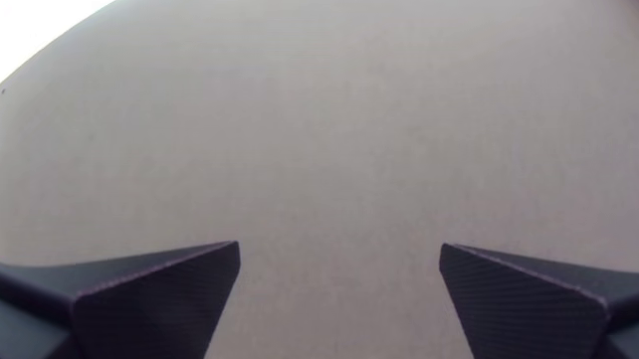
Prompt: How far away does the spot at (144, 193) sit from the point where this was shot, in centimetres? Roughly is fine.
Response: Looks like 23 cm.

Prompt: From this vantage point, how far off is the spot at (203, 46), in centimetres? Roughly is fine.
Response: 28 cm or so.

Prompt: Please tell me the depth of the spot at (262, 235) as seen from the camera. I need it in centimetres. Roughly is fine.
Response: 22 cm.

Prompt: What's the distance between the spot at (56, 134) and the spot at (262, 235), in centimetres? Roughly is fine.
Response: roughly 24 cm

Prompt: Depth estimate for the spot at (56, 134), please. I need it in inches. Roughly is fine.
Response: That's 10 in.

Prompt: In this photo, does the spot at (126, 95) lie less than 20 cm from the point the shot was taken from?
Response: No.

